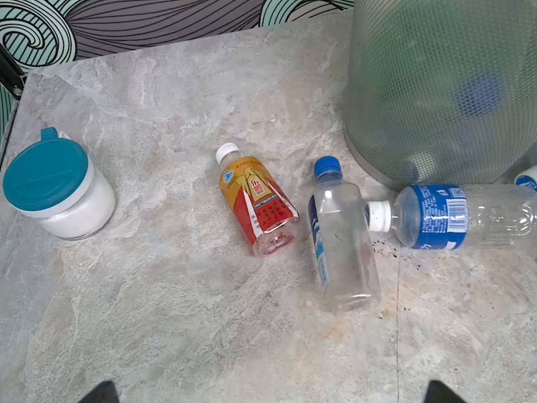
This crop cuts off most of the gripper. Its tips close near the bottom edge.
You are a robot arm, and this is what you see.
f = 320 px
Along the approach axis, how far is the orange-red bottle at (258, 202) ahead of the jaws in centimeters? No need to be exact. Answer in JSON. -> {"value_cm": 23}
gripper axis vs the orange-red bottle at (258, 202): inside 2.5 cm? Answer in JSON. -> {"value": false}
